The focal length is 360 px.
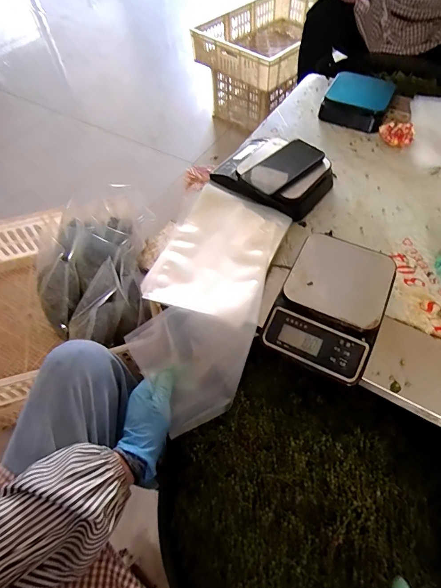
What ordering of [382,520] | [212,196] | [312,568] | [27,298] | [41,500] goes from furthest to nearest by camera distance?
1. [27,298]
2. [212,196]
3. [382,520]
4. [312,568]
5. [41,500]

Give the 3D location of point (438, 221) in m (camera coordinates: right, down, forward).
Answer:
(0.413, -0.138, 0.648)

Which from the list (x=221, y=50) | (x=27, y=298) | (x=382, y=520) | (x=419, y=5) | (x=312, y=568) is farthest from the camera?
(x=221, y=50)

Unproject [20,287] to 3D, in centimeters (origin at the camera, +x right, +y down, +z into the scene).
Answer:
(-45.8, -1.7, 84.2)

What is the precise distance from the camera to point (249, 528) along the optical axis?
0.466m

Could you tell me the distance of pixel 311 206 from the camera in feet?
2.220

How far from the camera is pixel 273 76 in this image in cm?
126.4

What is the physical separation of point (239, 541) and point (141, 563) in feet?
1.371

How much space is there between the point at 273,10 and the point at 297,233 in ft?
5.028

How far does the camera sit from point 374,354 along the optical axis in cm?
51.5

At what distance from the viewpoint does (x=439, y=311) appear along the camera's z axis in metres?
0.549

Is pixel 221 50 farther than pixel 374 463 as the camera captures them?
Yes

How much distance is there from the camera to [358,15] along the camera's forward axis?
1132 millimetres

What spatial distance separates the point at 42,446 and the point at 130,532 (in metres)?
0.469

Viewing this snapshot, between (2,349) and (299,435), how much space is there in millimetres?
618

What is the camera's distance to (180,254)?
60.6 cm

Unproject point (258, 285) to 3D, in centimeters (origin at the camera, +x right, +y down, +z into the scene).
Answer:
(6.2, -1.5, 56.6)

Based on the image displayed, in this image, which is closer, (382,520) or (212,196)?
(382,520)

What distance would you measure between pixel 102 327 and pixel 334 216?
1.548ft

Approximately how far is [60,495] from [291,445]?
11.49 inches

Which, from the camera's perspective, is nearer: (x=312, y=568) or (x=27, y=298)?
(x=312, y=568)

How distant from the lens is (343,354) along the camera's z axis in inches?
19.55

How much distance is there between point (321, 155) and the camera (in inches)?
26.69
